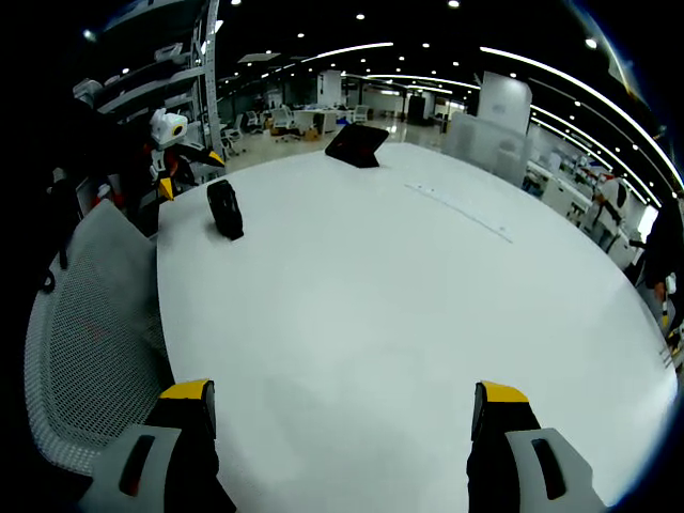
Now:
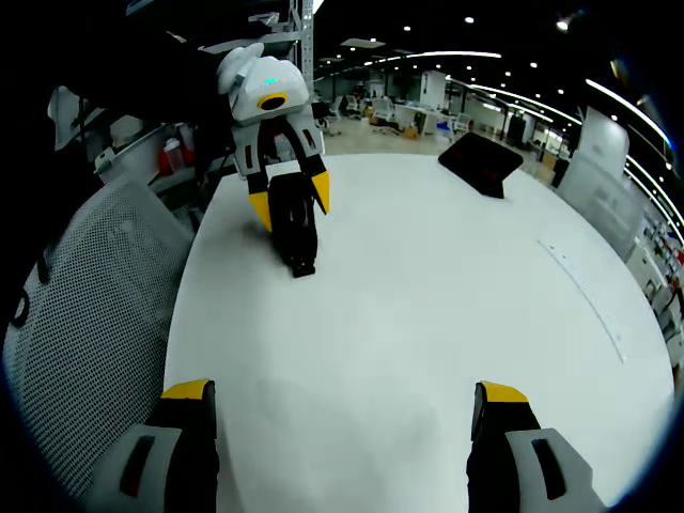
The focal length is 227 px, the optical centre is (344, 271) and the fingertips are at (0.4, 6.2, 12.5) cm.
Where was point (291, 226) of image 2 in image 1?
[227, 211]
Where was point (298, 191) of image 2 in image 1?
[228, 190]
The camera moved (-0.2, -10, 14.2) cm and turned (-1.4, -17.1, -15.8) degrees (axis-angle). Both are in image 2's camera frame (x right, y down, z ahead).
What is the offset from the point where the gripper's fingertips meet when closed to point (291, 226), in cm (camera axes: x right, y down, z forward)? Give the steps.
Same point in image 1: (227, 211)
Lens distortion: too large to triangulate
Estimated depth ≈ 22.2 cm
Right of the camera ≈ -5.4 cm
Down from the camera ≈ -4.6 cm
From the fingertips = (right, down, depth) − fingertips = (-5.4, -4.6, 22.2) − (0.4, 6.2, 12.5) = (-5.8, -10.8, 9.7) cm
Would closing now pinch that exact spot? no
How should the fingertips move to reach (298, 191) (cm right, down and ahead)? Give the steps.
Same point in image 1: (228, 190)
Lens distortion: too large to triangulate
Estimated depth ≈ 22.1 cm
Right of the camera ≈ -4.7 cm
Down from the camera ≈ -8.3 cm
From the fingertips = (right, down, depth) − fingertips = (-4.7, -8.3, 22.1) − (0.4, 6.2, 12.5) = (-5.1, -14.5, 9.6) cm
Would closing now pinch that exact spot? no
